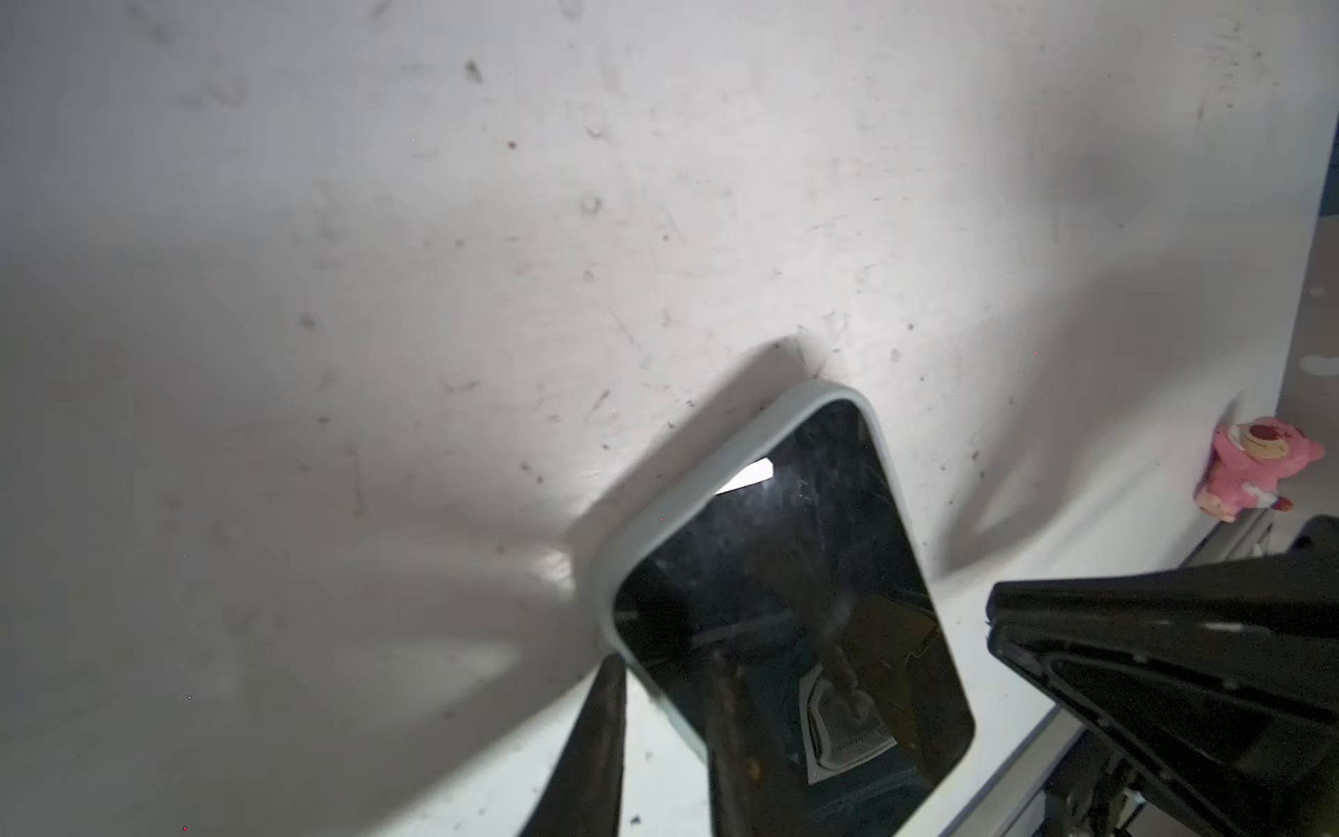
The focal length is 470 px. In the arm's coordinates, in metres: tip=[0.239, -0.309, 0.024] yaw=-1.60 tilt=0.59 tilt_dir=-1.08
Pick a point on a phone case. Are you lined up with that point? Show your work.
Phone case: at (696, 492)
Going straight down, the gripper lands at: (658, 675)
Error right in the picture ≈ 0.009 m
Error up in the picture ≈ 0.035 m
Picture right, in the arm's axes = (cos(yaw), sin(yaw)) = (cos(-1.60), sin(-1.60)) = (-0.029, -1.000)
Picture up, in the arm's axes = (-sin(yaw), cos(yaw)) = (1.000, -0.029)
Move = error right * picture right + error up * picture up = 0.009 * (-0.029, -1.000) + 0.035 * (1.000, -0.029) = (0.035, -0.010) m
Goal = tip + move = (0.239, -0.309) + (0.035, -0.010) = (0.274, -0.319) m
Distance to move = sqrt(0.035^2 + (-0.010)^2) = 0.036 m
Lined up (within 0.02 m)? 0.036 >= 0.02, so no
